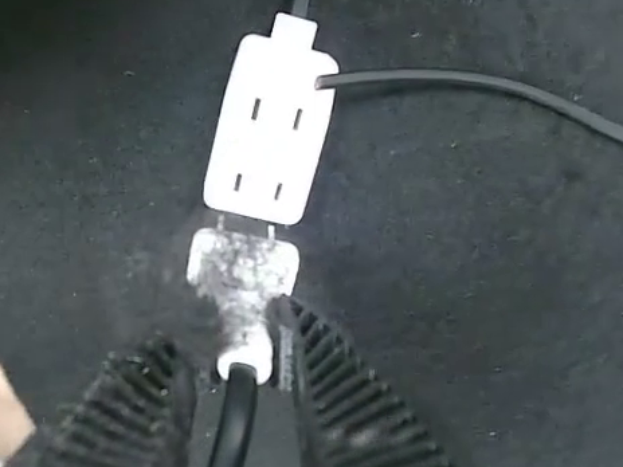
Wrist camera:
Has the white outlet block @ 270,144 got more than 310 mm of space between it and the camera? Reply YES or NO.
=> NO.
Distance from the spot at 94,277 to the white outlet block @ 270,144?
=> Approx. 80 mm.
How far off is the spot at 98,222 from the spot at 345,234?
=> Approx. 81 mm.
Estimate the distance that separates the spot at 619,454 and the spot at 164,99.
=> Approx. 228 mm.
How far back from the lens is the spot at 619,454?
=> Approx. 257 mm.
